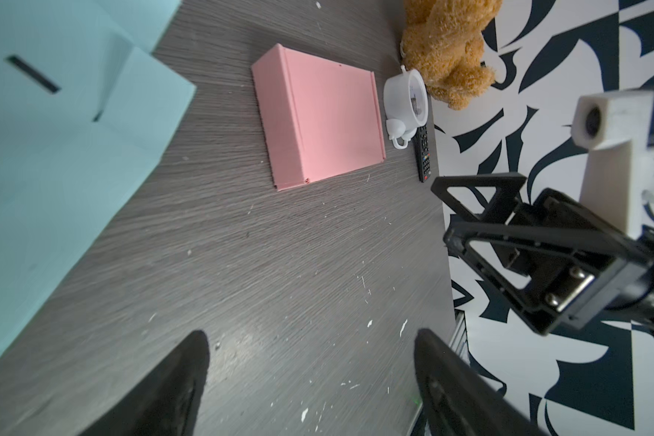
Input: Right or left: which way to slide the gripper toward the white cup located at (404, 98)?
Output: Right
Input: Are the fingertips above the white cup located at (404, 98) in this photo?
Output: No
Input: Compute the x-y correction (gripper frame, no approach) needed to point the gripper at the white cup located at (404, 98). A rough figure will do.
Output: Right: 15 centimetres, then up: 5 centimetres
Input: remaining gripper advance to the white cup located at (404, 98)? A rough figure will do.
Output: About 36 centimetres
